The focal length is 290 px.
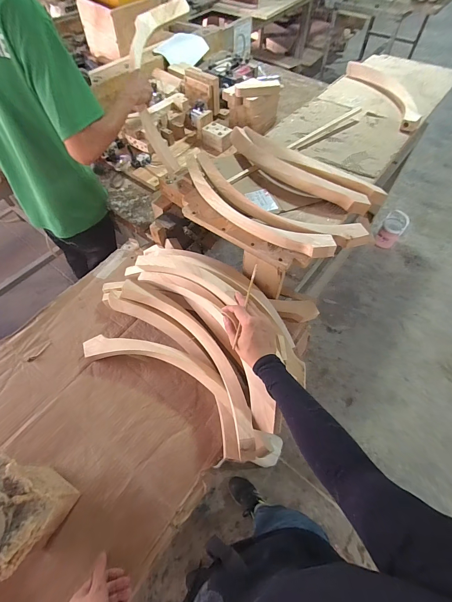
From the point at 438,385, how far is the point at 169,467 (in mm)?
1499

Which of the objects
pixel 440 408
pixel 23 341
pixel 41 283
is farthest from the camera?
pixel 41 283

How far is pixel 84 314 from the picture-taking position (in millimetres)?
809

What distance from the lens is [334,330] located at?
1.653 meters

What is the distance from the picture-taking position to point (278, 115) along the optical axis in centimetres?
133.4

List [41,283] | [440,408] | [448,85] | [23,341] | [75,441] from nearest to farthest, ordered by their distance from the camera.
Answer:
[75,441] < [23,341] < [448,85] < [440,408] < [41,283]

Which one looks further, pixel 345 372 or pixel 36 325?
pixel 345 372

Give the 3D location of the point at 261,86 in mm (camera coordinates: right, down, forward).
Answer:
(135, -824, 1103)

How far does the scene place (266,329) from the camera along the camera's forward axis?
0.555 m

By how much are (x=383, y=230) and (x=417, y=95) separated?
0.874 metres

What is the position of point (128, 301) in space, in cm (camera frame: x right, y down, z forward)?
(-25.1, 0.2, 74.2)

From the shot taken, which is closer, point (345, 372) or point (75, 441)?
point (75, 441)

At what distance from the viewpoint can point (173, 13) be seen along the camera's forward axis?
927 mm

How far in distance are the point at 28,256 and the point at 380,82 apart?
2322 mm

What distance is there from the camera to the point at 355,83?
1.153 metres

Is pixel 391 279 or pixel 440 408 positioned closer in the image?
pixel 440 408

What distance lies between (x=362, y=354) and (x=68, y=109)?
5.407ft

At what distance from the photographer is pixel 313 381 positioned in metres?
1.519

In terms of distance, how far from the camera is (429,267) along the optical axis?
1923mm

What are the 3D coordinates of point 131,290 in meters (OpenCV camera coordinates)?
(-0.239, -0.026, 0.727)

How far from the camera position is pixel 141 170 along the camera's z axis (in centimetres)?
109.9

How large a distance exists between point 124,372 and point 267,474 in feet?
2.937

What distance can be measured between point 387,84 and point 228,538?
188.4 cm
